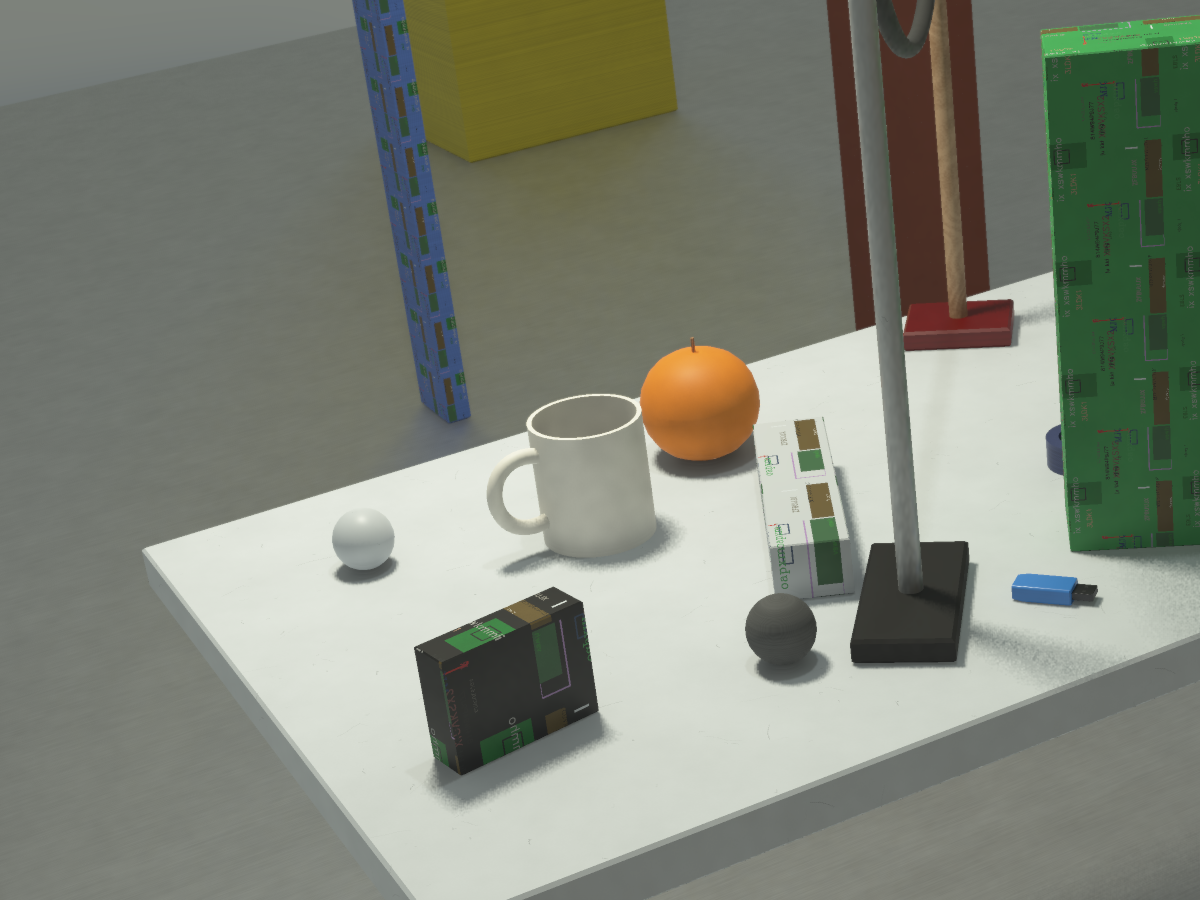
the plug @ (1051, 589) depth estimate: 1.28 m
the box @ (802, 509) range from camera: 1.35 m
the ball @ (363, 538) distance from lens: 1.42 m
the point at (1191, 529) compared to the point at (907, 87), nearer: the point at (1191, 529)
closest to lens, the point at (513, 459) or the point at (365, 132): the point at (513, 459)
